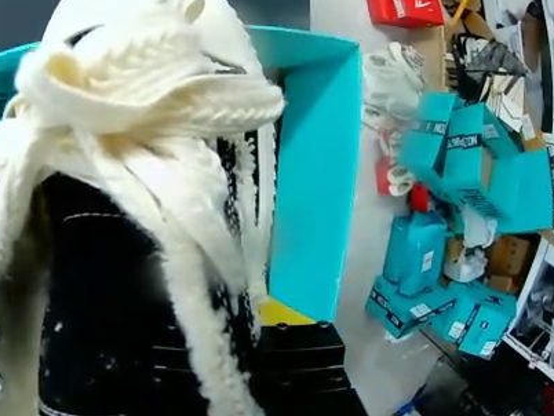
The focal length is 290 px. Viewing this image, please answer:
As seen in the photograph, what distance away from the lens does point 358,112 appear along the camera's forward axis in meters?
0.202

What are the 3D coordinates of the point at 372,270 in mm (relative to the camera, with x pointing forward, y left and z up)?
(1536, -537, -351)

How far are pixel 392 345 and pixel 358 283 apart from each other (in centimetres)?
84.4

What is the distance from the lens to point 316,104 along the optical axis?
9.85 inches

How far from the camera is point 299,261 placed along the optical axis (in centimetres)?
29.7

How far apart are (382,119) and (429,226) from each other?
1.821 feet

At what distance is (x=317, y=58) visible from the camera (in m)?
0.230

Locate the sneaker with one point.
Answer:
(139,210)

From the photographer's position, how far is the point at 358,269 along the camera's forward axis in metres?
1.496

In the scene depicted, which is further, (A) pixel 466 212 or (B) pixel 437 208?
(B) pixel 437 208

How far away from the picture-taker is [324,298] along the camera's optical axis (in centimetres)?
26.0

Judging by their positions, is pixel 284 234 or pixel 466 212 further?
pixel 466 212

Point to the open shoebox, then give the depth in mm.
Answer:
[312, 167], 267 mm

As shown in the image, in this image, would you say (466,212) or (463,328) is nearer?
(466,212)

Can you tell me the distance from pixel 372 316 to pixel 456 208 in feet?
2.756

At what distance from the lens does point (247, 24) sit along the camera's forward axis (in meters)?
0.292

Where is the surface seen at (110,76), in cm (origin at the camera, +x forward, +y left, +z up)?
(5.7, 4.0, 3.2)

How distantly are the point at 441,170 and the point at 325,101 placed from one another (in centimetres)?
99.3

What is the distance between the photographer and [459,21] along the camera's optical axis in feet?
4.031
